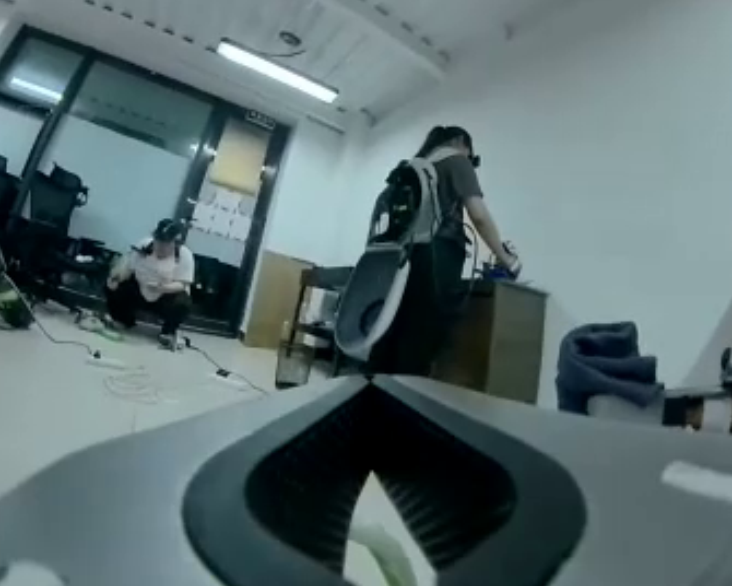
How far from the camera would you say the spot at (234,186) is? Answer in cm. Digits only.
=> 341.6
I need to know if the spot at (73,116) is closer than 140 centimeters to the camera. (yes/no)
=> No
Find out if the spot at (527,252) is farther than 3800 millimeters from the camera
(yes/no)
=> No
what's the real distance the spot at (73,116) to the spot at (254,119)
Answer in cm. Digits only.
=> 206.8
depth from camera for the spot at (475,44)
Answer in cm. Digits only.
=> 231.8
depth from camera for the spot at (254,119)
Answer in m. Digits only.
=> 3.467
